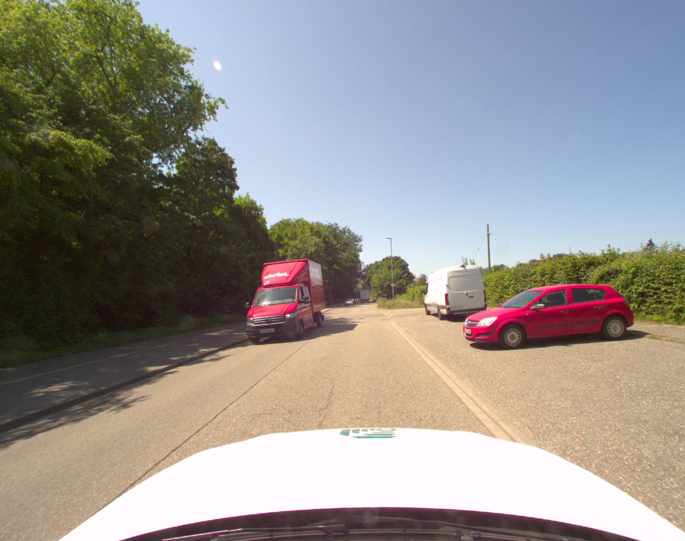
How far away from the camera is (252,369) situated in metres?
7.73

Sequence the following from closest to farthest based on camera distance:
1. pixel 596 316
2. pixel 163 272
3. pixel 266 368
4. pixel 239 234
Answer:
pixel 266 368
pixel 596 316
pixel 163 272
pixel 239 234

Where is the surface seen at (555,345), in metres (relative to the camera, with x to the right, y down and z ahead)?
(5.13, 1.78, 7.89)

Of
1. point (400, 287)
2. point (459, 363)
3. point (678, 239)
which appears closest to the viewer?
point (459, 363)

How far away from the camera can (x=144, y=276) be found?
16984 mm

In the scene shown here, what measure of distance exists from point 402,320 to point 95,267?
1440cm

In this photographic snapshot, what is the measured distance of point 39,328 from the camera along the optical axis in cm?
1114

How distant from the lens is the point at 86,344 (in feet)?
41.8

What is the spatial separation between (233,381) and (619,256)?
14.5 m

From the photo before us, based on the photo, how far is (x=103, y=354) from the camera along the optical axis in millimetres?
11386

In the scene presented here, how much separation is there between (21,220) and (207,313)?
1668 cm

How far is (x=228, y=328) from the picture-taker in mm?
20021

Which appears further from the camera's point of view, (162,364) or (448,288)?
(448,288)

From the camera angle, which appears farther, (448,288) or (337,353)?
(448,288)

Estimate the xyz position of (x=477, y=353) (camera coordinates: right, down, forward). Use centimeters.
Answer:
(320, 193, 790)

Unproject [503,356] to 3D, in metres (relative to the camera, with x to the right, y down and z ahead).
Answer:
(3.56, 1.86, 7.32)

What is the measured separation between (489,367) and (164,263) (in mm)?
17101

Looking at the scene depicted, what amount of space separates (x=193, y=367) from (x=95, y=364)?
2878 millimetres

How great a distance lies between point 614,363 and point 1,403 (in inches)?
416

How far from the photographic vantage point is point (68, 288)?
41.2ft

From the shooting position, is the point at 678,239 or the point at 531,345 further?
the point at 678,239

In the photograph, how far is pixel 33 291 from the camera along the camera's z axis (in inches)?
457

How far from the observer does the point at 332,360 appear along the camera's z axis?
26.8 ft
